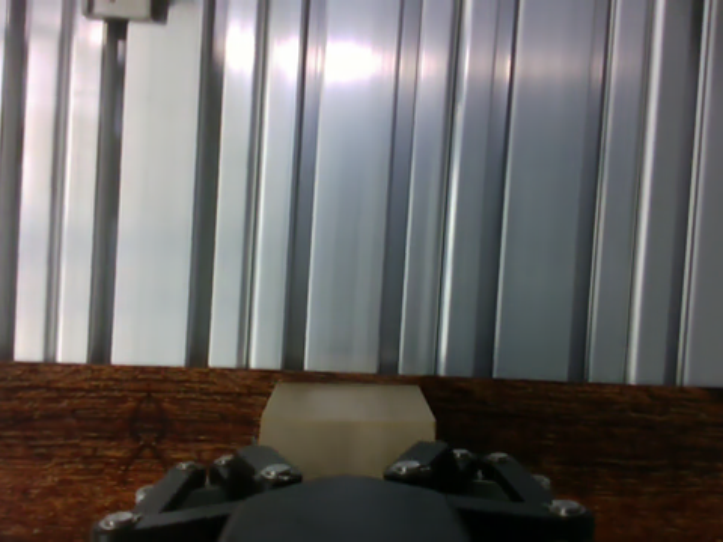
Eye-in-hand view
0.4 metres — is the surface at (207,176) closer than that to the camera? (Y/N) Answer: Y.
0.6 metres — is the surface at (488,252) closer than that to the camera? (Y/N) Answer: Y.
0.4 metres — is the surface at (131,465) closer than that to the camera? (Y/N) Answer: Y.
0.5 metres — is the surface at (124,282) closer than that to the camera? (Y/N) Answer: Y.
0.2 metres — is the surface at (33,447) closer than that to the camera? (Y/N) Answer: N.
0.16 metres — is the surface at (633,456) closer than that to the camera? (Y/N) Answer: N.
